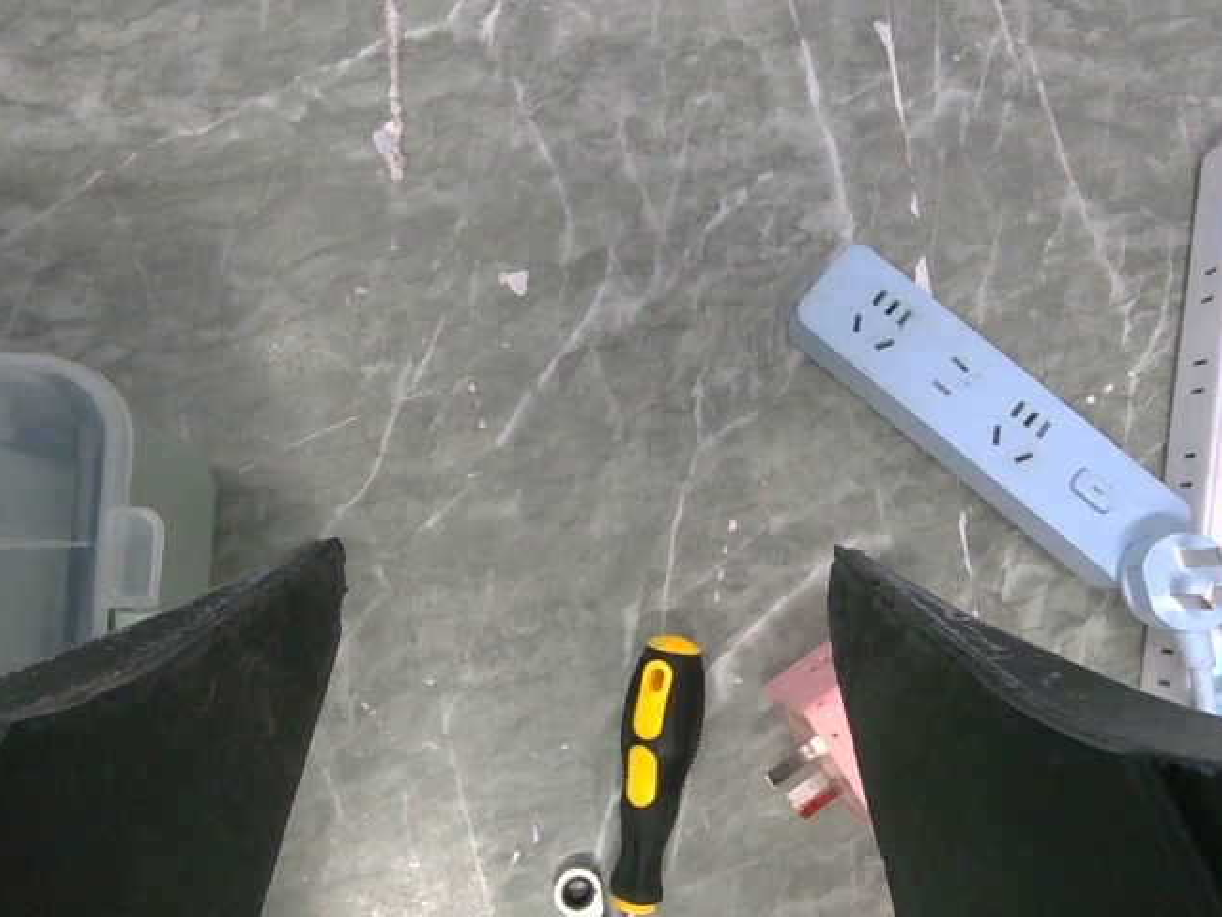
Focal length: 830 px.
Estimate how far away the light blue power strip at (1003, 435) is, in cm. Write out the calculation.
True size ≈ 16.2 cm
Edge pixels: (817, 283), (1140, 546)
Size in the image = √((1140 - 817)² + (546 - 283)²) = 417 px
Distance from the camera = focal length × true size / size in the image = 830 × 16.2 / 417 = 32.2 cm
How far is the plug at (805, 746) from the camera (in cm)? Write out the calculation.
True size ≈ 5.1 cm
Edge pixels: (788, 668), (820, 809)
Size in the image = √((820 - 788)² + (809 - 668)²) = 145 px
Distance from the camera = focal length × true size / size in the image = 830 × 5.1 / 145 = 29.2 cm
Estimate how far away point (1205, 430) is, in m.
0.344
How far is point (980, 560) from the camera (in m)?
0.353
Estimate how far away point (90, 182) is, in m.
0.334
